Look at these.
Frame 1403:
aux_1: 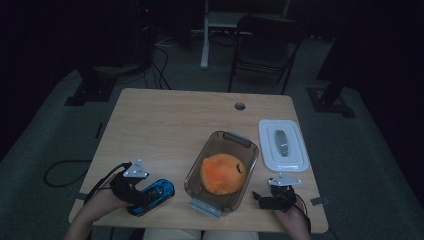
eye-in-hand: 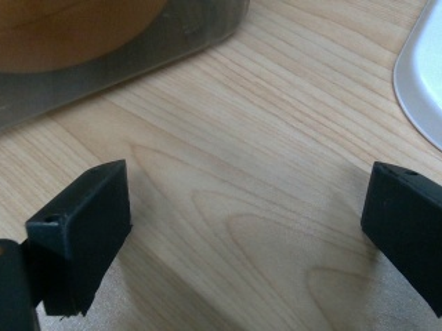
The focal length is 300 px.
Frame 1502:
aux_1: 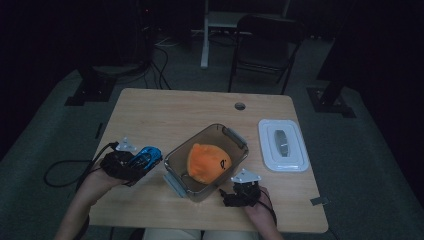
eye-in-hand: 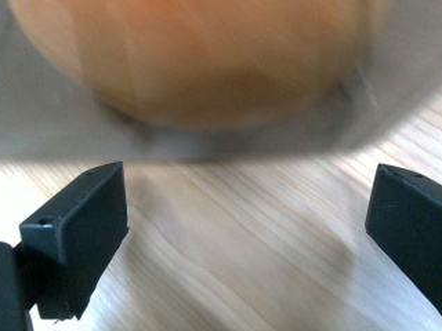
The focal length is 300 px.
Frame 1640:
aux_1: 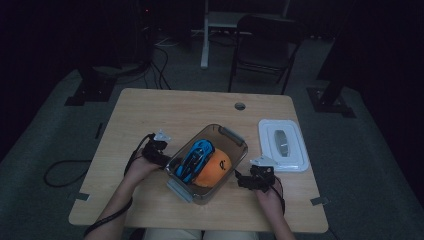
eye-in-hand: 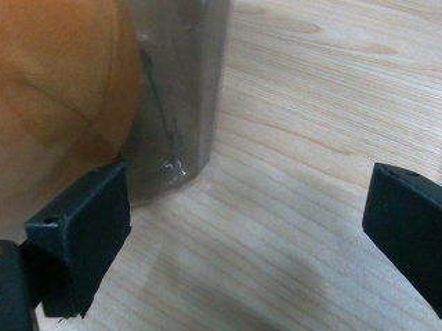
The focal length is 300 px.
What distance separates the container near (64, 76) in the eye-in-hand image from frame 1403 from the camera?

10.8 centimetres

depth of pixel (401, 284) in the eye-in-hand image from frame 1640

11.6 centimetres

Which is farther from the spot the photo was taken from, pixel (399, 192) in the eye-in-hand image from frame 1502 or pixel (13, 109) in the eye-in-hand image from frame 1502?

pixel (13, 109) in the eye-in-hand image from frame 1502

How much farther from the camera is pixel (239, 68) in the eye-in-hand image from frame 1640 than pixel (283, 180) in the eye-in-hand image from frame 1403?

7.5 centimetres

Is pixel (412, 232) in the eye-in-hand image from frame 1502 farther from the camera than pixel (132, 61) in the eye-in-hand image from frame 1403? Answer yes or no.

no

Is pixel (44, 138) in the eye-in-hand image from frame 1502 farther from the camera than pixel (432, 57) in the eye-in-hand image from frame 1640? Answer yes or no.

no

